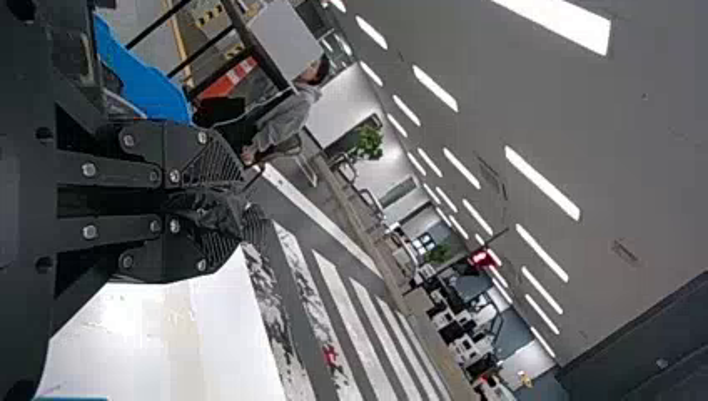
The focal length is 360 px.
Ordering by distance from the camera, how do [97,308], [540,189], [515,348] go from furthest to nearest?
[515,348], [540,189], [97,308]

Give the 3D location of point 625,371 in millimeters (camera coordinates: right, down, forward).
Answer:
(919, 598, 1243)

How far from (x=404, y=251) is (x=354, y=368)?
5056 millimetres

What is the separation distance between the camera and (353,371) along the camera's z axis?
2911 millimetres

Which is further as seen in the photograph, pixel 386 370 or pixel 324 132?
pixel 324 132

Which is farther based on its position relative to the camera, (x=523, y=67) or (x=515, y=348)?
(x=515, y=348)

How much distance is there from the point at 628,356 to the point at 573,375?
19.5cm

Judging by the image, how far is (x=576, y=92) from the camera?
295.9cm

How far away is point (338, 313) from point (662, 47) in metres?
3.100

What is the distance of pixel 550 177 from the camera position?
168.91 inches

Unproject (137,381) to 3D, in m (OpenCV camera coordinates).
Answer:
(-0.211, 0.174, 0.342)

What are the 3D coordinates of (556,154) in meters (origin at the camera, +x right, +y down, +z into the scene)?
(2.103, -0.472, 3.845)

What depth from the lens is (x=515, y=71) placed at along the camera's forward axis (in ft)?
11.774

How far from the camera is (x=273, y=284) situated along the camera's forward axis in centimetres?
261.3

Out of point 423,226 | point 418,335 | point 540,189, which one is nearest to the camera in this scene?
point 540,189

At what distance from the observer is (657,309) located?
1.335 m

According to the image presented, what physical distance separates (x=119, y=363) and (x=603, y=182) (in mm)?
3985

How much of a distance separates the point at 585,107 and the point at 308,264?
283.6 cm

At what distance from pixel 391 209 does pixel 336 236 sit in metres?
2.388

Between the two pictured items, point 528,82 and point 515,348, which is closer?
point 528,82

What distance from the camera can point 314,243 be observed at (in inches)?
172.06

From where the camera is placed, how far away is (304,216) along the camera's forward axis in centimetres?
476.0

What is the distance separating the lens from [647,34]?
2.119m
